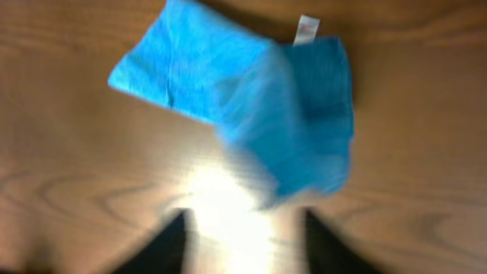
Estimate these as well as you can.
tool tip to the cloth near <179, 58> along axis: 23.5 centimeters.
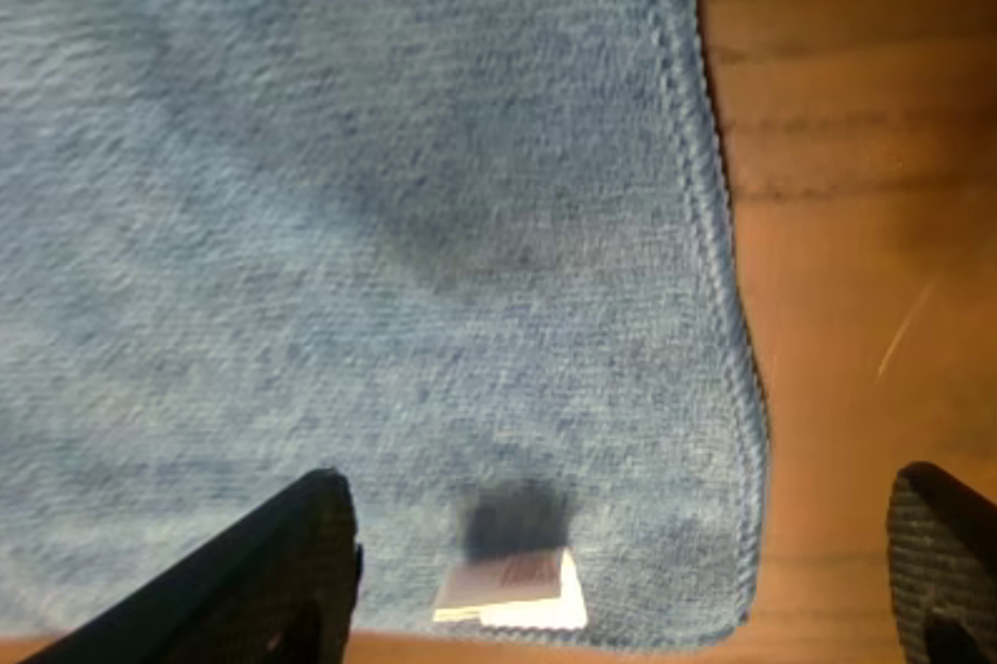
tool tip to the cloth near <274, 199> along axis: 2.9 centimeters.
